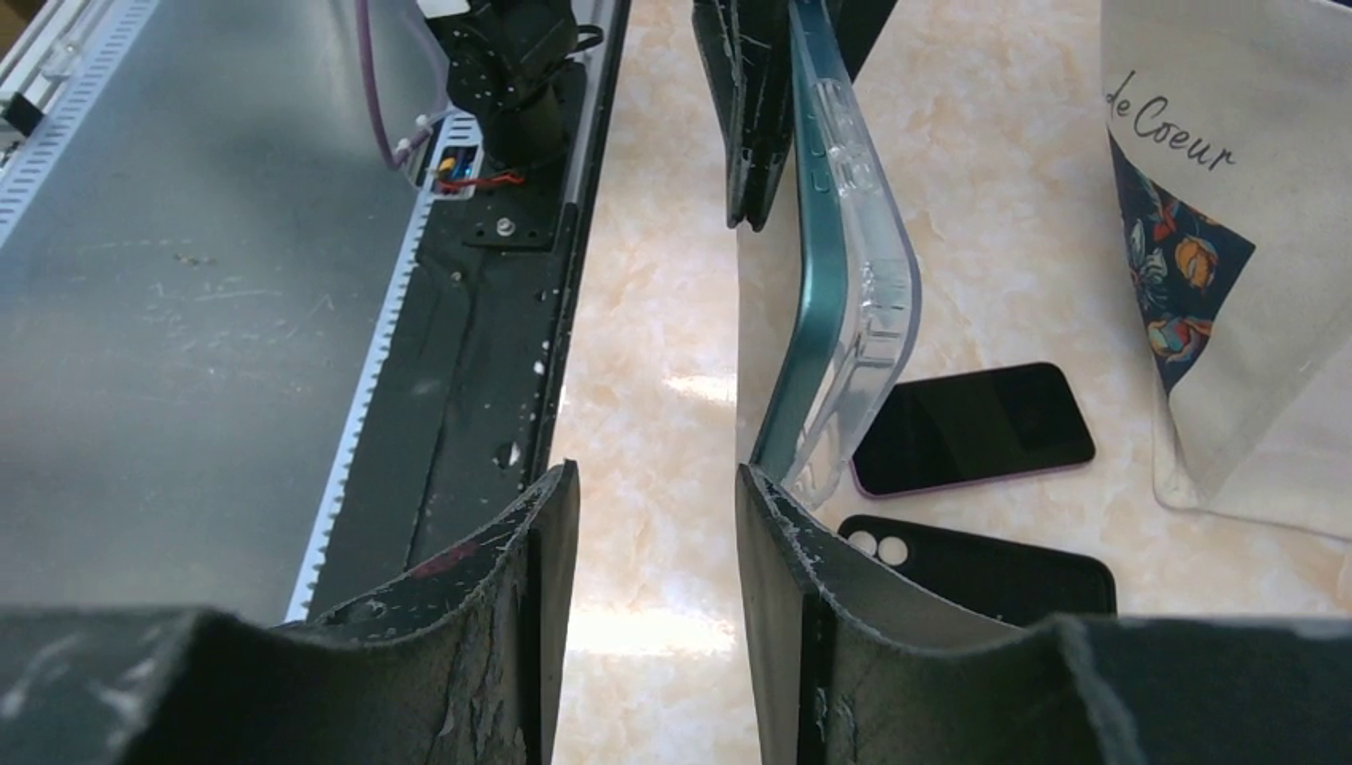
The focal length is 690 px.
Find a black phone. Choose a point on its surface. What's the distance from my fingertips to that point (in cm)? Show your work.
Where the fingertips would meet: at (658, 483), depth ~ 14.9 cm
Black phone: at (978, 426), depth ~ 42.3 cm
Forward = object depth - fingertip depth = 42.3 - 14.9 = 27.4 cm
Right of the fingertips ~ 19.0 cm
Down from the fingertips ~ 0.3 cm
Total distance = sqrt(forward**2 + right**2 + down**2) = sqrt(27.4**2 + 19.0**2 + 0.3**2) = 33.3 cm
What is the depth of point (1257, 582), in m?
0.377
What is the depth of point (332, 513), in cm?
43.2
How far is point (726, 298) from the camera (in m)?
0.488
